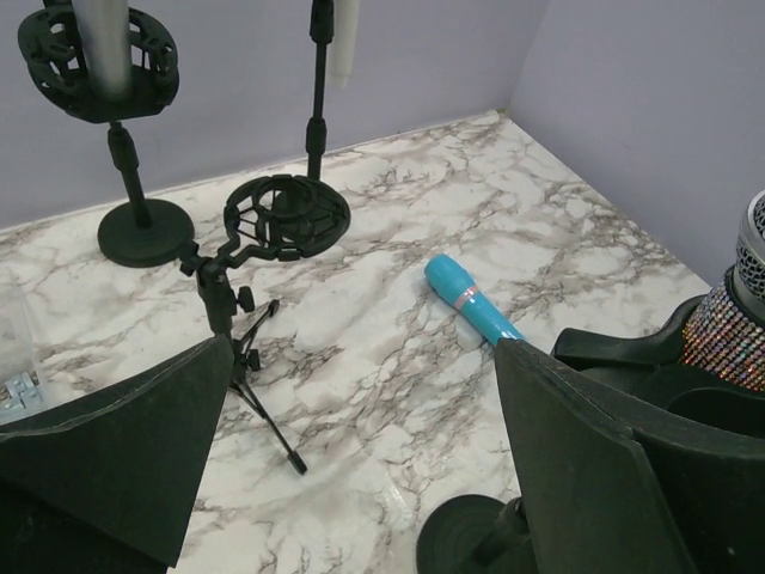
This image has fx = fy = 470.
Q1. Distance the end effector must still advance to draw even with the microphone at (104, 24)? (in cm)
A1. 26.6 centimetres

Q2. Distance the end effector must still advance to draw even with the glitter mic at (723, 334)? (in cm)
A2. 1.3 centimetres

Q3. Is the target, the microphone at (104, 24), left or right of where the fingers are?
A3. left

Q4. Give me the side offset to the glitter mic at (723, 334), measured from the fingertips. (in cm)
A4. 12.6 centimetres to the right

